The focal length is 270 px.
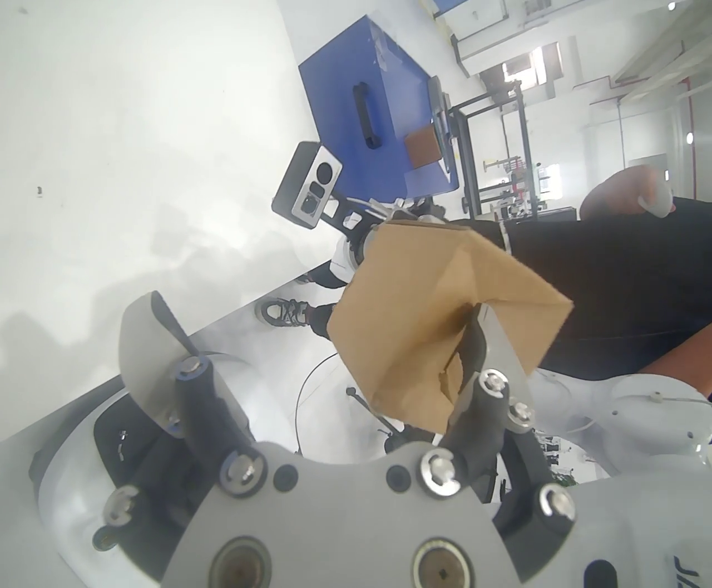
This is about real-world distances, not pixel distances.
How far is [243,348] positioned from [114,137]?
0.957 meters

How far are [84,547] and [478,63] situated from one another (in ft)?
23.494

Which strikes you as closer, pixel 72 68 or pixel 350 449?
pixel 72 68

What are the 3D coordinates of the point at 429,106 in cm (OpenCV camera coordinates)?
(30.1, -67.1, 92.9)

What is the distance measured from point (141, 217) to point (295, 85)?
46.1cm

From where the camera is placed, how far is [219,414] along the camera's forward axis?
66 millimetres

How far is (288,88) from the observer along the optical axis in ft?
1.807

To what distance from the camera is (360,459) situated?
1.750 metres

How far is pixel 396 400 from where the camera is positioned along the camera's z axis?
0.111 m

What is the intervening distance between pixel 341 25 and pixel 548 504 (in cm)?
293.4

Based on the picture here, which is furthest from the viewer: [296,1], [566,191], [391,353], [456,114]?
[566,191]

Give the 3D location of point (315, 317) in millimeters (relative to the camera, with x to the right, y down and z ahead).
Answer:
(-134, 101, 1177)

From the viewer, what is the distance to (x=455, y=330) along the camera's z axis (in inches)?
4.44

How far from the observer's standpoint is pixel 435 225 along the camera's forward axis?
11.6 cm

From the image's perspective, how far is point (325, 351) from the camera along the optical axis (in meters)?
1.574

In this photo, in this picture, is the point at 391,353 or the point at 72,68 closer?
the point at 391,353

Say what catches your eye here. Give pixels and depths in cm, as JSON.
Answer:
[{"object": "carton", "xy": [422, 313], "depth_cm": 10.4}]

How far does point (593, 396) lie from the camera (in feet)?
1.069
